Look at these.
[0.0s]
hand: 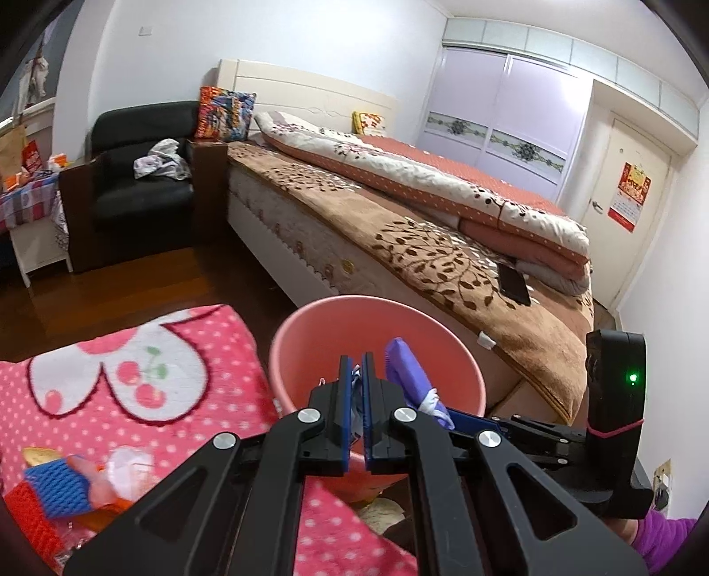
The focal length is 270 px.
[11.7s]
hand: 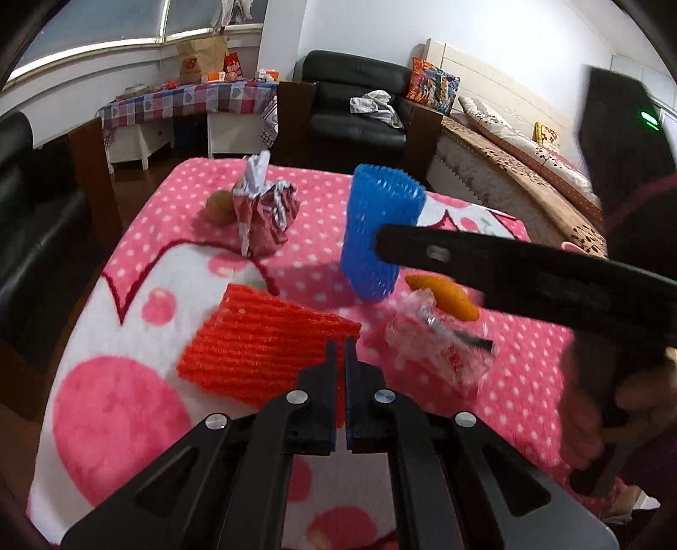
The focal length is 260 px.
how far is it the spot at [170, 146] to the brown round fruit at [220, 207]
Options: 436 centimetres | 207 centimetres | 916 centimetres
207 centimetres

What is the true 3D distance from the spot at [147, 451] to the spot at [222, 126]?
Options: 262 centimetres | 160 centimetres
160 centimetres

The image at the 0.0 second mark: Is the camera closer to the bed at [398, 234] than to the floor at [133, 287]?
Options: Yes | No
Yes

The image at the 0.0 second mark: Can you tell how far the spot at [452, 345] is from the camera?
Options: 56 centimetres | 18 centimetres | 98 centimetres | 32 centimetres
32 centimetres

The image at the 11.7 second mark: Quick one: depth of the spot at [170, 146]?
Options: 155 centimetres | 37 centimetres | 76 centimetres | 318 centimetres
155 centimetres

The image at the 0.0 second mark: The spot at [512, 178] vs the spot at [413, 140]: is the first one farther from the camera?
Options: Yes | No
No

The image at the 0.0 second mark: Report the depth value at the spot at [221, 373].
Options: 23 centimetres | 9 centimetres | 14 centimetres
23 centimetres

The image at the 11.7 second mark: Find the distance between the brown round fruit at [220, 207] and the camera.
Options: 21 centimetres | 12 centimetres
21 centimetres

